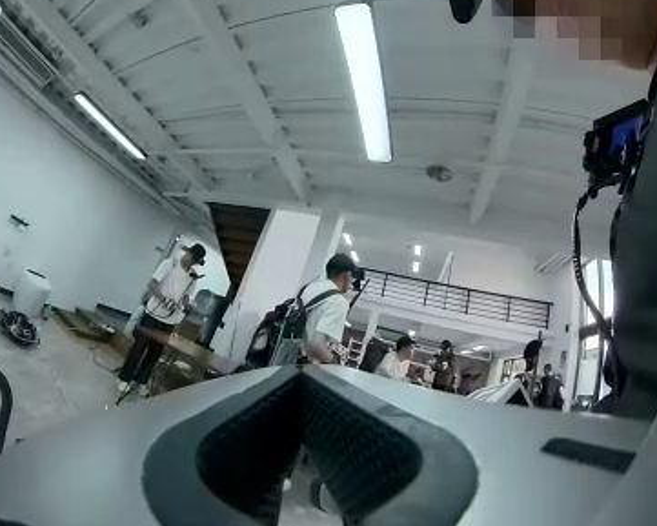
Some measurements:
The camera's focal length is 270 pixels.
Input: How far is the spot at column 546, row 130 from where the picture was taken? Measure in metres.
Output: 1.65 meters
Input: How far is the spot at column 210, row 212 from where the picture was taken? Measure in metres.
Output: 4.57 meters
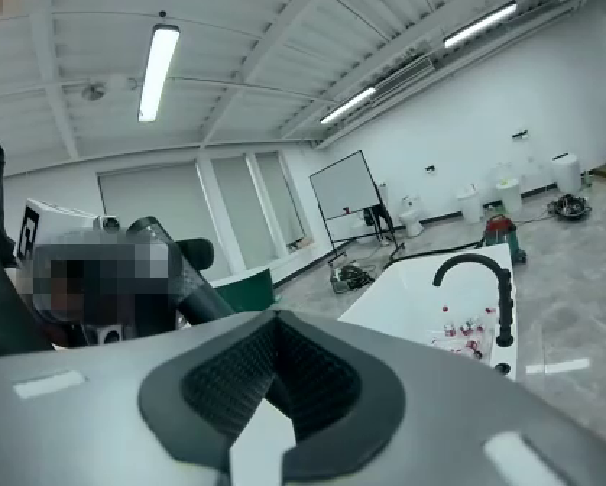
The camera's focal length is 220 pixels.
Input: How far is the spot at column 331, row 258 from where the picture was taken? Measure in metres.
Output: 4.68 meters
Input: How far is the spot at column 271, row 287 from where the picture was taken? Measure in metres.
Output: 3.30 meters
